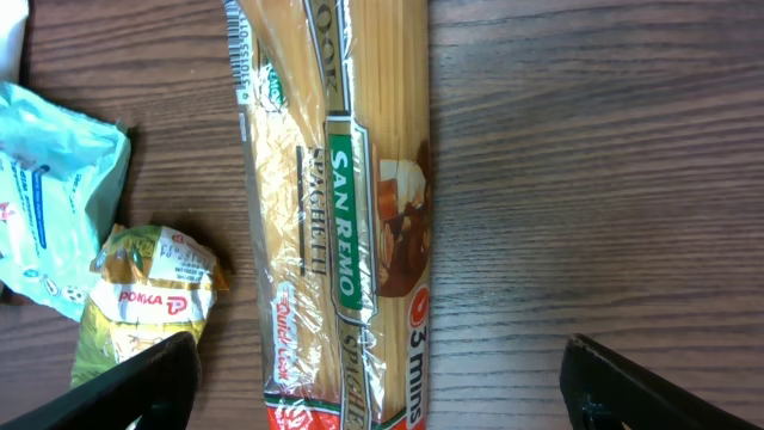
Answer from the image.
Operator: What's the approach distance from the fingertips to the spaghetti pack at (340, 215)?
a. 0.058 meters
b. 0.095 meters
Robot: a. 0.058 meters
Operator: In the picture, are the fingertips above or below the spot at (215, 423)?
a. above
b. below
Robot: a. above
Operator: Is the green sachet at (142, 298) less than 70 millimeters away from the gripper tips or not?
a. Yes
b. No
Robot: b. No
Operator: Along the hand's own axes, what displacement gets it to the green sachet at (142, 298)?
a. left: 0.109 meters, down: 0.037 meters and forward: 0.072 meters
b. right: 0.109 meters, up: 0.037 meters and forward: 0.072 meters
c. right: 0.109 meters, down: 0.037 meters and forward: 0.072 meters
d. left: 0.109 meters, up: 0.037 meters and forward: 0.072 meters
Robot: a. left: 0.109 meters, down: 0.037 meters and forward: 0.072 meters
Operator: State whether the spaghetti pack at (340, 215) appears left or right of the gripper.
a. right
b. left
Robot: b. left
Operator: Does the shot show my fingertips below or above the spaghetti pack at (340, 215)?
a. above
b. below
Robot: b. below
